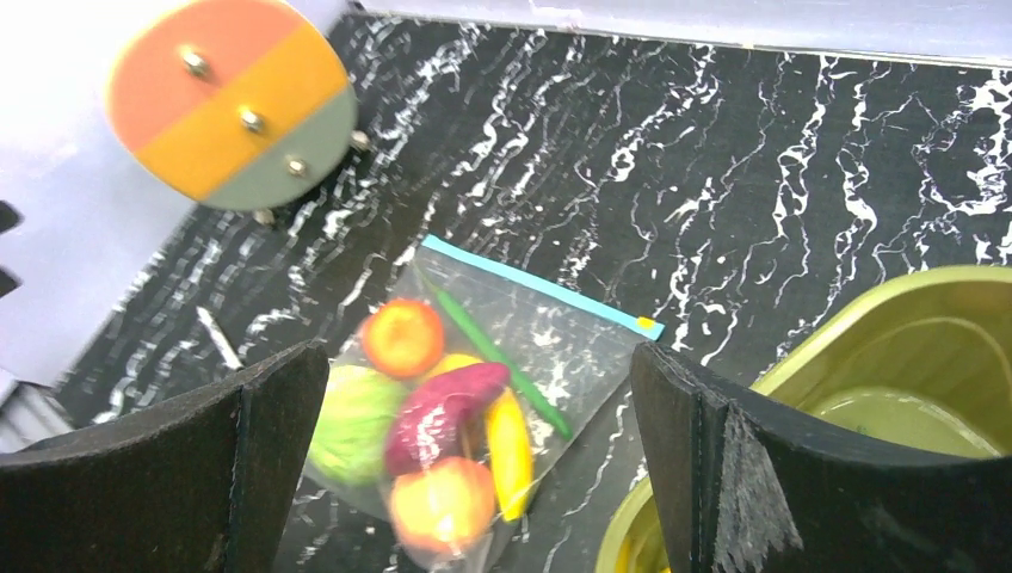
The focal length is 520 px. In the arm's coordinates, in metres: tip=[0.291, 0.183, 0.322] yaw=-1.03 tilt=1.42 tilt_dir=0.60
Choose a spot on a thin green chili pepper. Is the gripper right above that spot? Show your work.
Thin green chili pepper: at (486, 349)
Where the gripper would land: (622, 499)
Error right in the picture ≈ -0.110 m
Error up in the picture ≈ 0.141 m
Picture right, in the arm's axes = (cos(yaw), sin(yaw)) = (cos(-1.03), sin(-1.03)) = (0.515, -0.857)
Picture up, in the arm's axes = (-sin(yaw), cos(yaw)) = (0.857, 0.515)
Move = error right × picture right + error up × picture up = -0.110 × (0.515, -0.857) + 0.141 × (0.857, 0.515) = (0.064, 0.167) m
New position = tip + move = (0.291, 0.183) + (0.064, 0.167) = (0.355, 0.350) m
Distance to move = √(0.064² + 0.167²) = 0.179 m
Lined up (within 0.02 m)? 0.179 ≥ 0.02, so no
